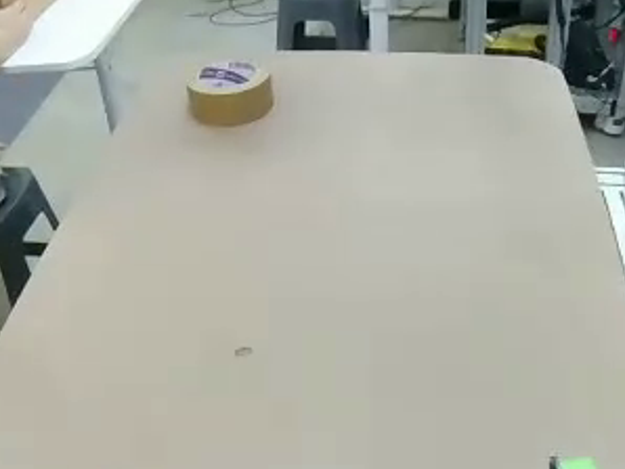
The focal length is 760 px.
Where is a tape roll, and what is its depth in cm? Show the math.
Pixel: (229, 91)
Edges: (189, 94), (271, 94)
Span in the image = 271 − 189 = 82 px
Real span ≈ 10.3 cm
Distance = focal length × real span ÷ span in the image = 760 × 10.3 ÷ 82 = 95.5 cm
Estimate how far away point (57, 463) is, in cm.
59.0
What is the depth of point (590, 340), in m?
0.638
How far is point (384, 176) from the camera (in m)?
0.841
